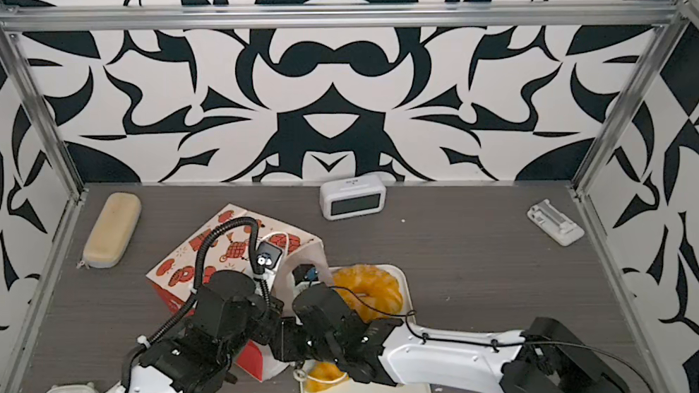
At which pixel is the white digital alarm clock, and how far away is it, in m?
(366, 196), 1.121 m
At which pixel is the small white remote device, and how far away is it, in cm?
(560, 227), 113.5 cm
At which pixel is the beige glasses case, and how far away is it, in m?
(114, 227), 1.108 m
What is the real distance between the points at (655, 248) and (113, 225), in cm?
106.6
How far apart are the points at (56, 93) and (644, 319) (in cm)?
126.4
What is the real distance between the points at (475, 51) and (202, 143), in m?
0.594
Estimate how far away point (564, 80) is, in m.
1.079
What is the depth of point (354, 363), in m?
0.682
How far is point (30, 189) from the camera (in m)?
1.092
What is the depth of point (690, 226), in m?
0.943
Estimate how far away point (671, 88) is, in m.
0.997
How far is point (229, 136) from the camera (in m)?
1.166
